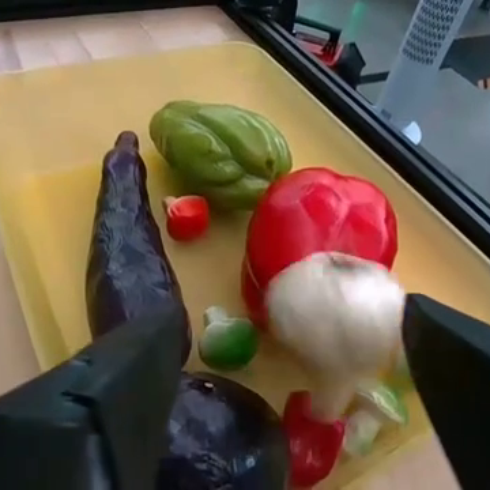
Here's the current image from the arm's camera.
the dull green fruit located at x=223, y=149 alignment move from the gripper axis (mm; count right and up as positive): (-23, +19)
fingers to the dull green fruit located at x=223, y=149 forward along the tool axis (mm): 154
